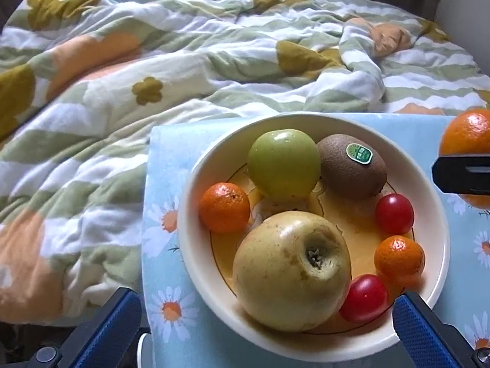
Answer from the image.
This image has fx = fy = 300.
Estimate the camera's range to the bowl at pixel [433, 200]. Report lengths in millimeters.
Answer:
216 millimeters.
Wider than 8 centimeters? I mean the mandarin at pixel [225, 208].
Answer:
No.
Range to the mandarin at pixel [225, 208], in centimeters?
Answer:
The camera is 19.7 centimeters from the mandarin at pixel [225, 208].
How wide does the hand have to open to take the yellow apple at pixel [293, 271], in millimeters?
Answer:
My estimate is 68 millimeters.
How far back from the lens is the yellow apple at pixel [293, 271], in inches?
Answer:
That's 5.7 inches.
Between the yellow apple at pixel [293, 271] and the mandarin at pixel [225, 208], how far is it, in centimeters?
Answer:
They're about 7.3 centimeters apart.
